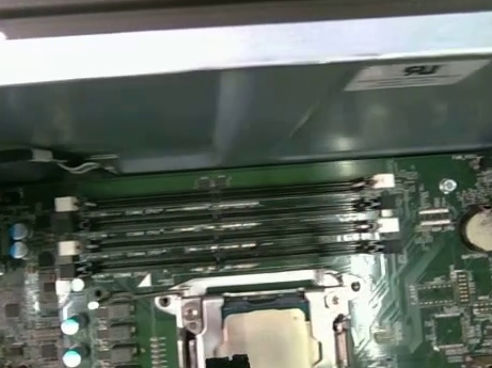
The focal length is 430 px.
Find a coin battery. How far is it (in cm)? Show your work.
Location: (481, 229)
Opposite edges: (483, 208), (483, 251)
Size in the image = 251 − 208 = 43 px
Real size ≈ 2.1 cm
Distance from the camera = focal length × real size / size in the image = 430 × 2.1 / 43 = 21.0 cm
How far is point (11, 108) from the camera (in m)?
0.116
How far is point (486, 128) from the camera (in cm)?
17.3
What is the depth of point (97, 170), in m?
0.201
